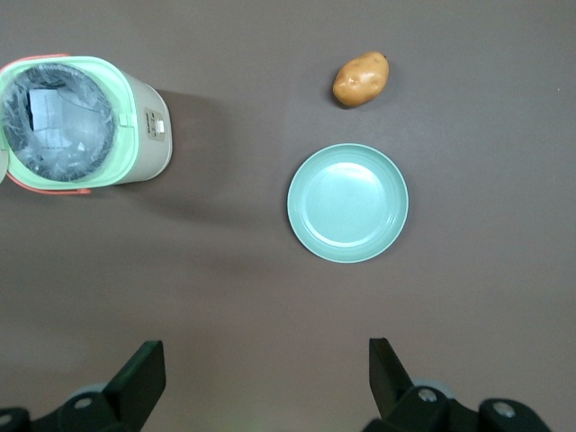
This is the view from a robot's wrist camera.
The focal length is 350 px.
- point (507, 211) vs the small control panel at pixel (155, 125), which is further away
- Point (507, 211).
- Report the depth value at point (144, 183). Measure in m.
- 0.606 metres.
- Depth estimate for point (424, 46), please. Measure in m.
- 0.555 metres.
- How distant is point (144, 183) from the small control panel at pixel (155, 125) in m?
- 0.142 metres.
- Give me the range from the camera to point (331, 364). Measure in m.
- 0.634 metres.
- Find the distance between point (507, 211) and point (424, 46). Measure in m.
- 0.307 metres.
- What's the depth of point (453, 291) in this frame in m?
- 0.607 metres.
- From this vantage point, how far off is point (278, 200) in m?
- 0.599 metres.
